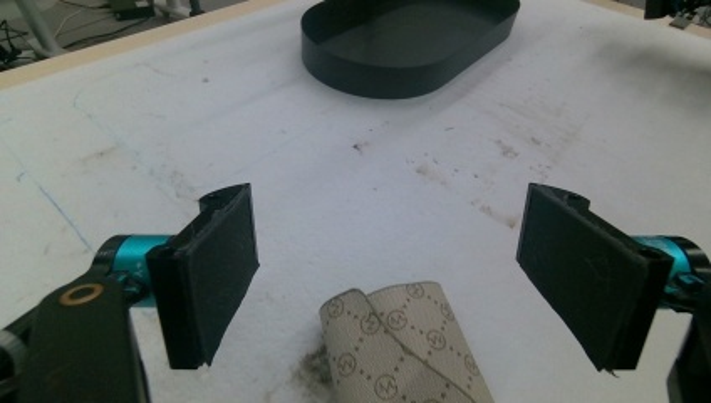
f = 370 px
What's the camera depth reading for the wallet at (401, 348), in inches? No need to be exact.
About 6 inches.
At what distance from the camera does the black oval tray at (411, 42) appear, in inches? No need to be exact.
About 15 inches.
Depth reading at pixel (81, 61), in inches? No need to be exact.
About 13 inches.
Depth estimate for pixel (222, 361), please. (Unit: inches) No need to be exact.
About 7 inches.
